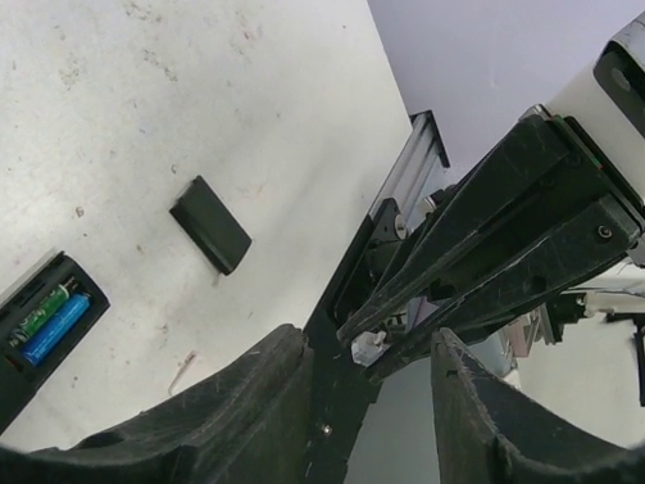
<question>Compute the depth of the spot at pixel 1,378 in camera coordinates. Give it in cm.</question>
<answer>26.1 cm.</answer>
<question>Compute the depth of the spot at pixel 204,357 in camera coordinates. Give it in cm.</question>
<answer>38.1 cm.</answer>
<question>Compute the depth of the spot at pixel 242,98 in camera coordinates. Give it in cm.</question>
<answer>45.3 cm.</answer>
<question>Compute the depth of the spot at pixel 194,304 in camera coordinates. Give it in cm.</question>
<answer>38.1 cm.</answer>
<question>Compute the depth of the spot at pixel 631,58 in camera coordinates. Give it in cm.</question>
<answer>18.0 cm.</answer>
